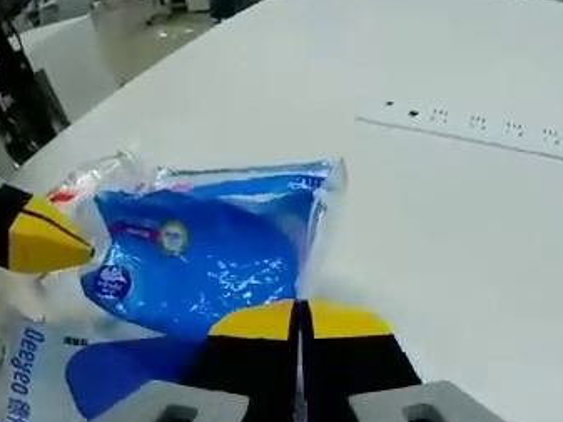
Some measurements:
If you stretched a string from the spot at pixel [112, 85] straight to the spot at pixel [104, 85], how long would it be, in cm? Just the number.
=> 5.8
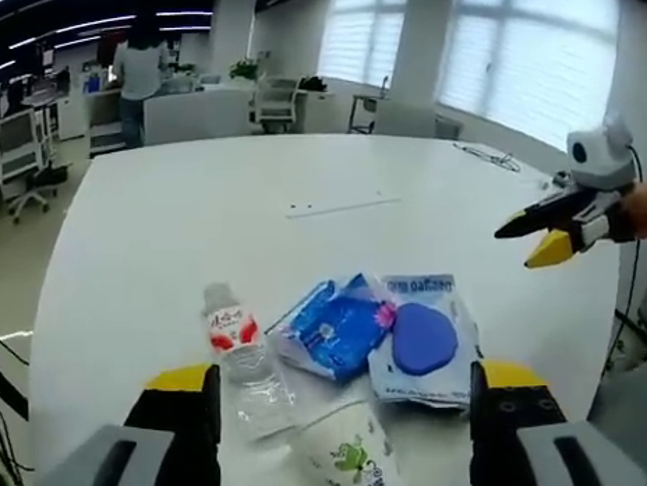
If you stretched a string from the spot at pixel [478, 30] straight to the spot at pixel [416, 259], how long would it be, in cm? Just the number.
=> 290.8
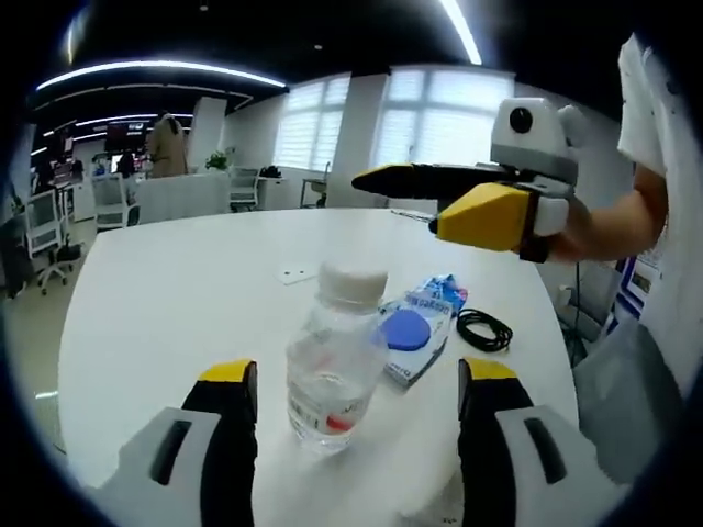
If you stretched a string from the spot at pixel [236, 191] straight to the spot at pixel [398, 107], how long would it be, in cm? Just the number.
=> 250.3
